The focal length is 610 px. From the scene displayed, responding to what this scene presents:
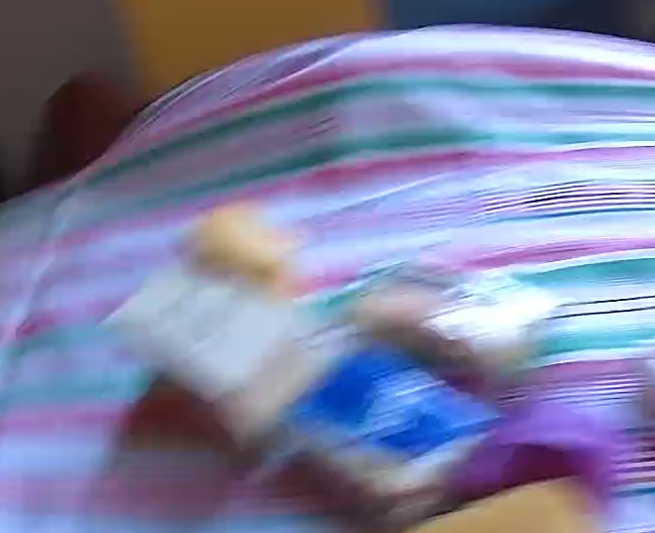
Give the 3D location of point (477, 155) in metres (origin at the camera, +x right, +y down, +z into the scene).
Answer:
(0.097, -0.077, 0.396)

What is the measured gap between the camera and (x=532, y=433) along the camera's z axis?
0.21 meters

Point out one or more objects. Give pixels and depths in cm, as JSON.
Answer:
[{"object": "white box", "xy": [214, 326], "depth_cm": 27.0}, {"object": "blue packet", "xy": [393, 415], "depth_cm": 23.8}]

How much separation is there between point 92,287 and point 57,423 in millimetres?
116

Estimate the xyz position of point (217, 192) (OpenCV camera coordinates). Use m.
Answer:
(-0.081, -0.057, 0.448)

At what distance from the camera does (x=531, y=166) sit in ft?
1.25

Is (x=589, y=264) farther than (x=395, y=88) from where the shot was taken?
No

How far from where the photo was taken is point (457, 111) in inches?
16.23

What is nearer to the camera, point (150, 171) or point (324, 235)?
point (324, 235)

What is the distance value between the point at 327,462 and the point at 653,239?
0.22 metres

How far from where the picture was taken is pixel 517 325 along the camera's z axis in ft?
0.84

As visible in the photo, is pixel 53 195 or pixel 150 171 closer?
pixel 150 171

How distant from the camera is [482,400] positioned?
0.850ft

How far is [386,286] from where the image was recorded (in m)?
0.30

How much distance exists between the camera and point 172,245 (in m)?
0.42

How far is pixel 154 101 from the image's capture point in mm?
585

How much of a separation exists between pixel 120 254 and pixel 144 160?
0.321ft

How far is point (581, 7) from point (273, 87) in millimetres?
601
